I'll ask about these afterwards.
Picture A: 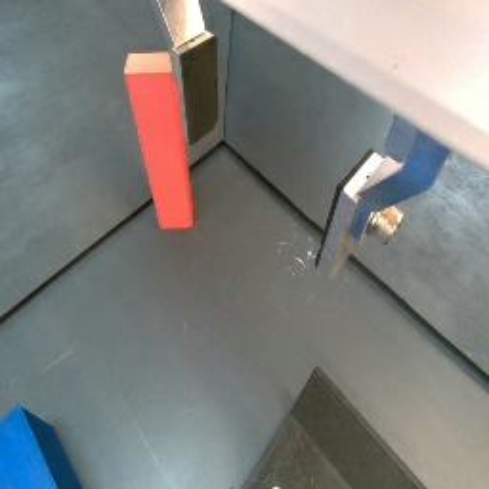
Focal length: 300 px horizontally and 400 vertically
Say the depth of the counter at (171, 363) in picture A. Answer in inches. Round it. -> about 11 in
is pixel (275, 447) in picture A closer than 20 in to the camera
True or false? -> true
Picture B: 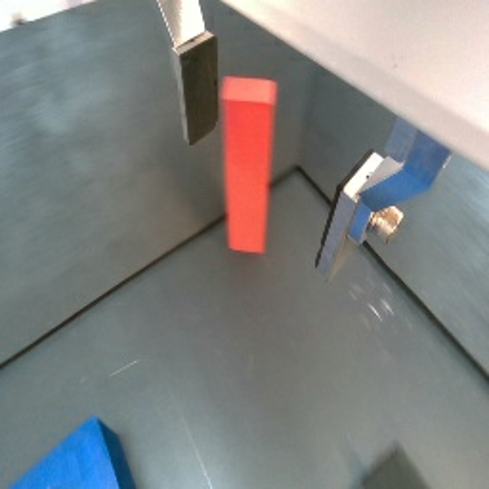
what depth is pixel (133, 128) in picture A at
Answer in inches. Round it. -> about 14 in
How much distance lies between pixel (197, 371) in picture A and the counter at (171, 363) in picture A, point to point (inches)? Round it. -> about 1 in
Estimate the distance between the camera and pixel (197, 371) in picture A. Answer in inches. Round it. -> about 11 in
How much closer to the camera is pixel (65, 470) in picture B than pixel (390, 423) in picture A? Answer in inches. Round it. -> 2 in
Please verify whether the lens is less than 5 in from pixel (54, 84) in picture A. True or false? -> false
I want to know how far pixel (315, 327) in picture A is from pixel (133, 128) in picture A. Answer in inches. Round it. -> about 11 in
